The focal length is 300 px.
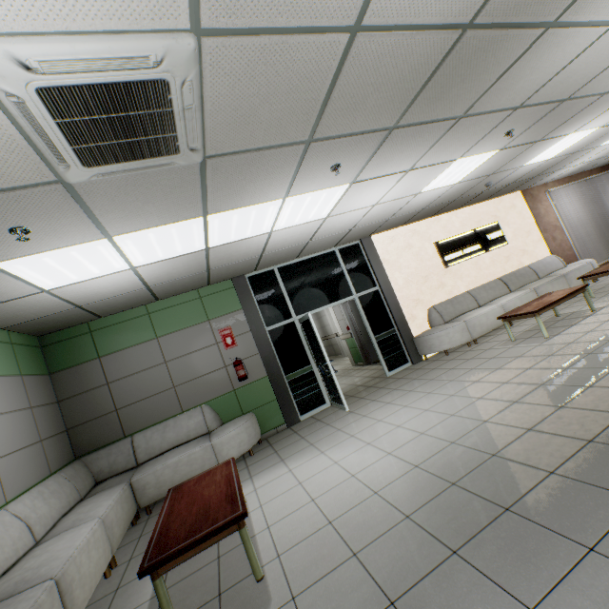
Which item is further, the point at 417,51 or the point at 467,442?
the point at 467,442

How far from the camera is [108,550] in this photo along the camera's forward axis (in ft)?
10.7

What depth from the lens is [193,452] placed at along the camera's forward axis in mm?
4816

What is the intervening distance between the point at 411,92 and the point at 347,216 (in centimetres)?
272

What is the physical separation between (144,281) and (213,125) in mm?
3225

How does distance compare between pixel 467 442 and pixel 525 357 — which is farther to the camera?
pixel 525 357

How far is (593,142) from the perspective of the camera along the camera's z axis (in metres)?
7.11

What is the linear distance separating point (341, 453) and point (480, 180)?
20.3 feet

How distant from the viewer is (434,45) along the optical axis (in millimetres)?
2301

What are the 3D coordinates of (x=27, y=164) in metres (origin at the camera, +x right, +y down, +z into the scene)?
(-1.77, -0.90, 1.95)

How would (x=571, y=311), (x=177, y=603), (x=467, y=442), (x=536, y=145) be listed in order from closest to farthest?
(x=177, y=603)
(x=467, y=442)
(x=536, y=145)
(x=571, y=311)

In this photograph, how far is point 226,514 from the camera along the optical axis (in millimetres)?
2430

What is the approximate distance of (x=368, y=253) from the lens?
295 inches

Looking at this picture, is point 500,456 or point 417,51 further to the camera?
point 500,456

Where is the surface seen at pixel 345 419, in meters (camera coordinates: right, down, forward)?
(0.72, 1.99, 5.29)

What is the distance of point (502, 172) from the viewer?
261 inches

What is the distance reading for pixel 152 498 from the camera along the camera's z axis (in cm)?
455

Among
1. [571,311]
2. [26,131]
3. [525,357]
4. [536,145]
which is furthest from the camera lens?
[571,311]

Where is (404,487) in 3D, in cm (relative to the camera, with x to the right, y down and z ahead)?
(92, 167, 278)

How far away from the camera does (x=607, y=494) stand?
191 centimetres

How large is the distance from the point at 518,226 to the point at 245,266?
843 cm

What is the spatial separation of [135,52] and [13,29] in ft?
1.52

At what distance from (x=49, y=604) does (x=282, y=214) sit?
4304 mm
